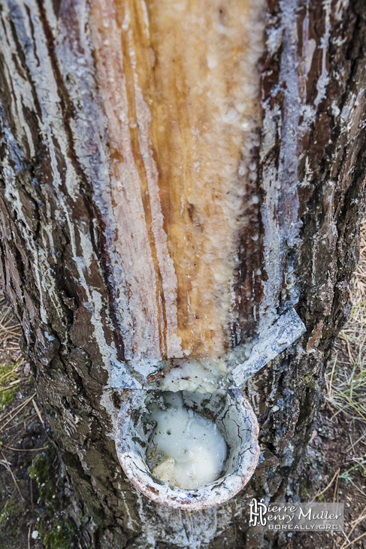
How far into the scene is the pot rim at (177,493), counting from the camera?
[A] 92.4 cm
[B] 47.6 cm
[B]
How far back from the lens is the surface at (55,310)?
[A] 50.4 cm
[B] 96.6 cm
[A]
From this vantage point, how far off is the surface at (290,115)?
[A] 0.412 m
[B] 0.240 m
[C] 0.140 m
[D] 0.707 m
[A]
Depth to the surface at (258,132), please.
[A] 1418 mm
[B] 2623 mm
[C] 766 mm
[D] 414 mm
[D]
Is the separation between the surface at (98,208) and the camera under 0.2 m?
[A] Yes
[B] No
[B]
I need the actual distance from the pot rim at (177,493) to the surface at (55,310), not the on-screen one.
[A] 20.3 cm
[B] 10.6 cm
[A]
